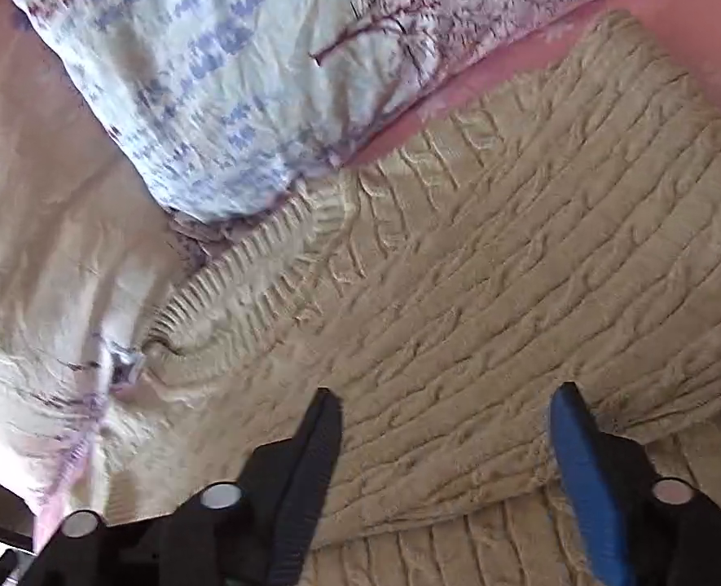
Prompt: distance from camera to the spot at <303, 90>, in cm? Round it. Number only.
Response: 23

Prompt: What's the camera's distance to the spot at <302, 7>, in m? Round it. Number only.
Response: 0.20

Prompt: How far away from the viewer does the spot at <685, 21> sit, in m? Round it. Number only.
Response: 0.16

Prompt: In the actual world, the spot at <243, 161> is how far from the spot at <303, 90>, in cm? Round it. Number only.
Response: 6

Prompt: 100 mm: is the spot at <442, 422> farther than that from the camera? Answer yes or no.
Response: yes

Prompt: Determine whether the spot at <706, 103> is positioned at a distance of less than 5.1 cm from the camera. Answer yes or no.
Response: no

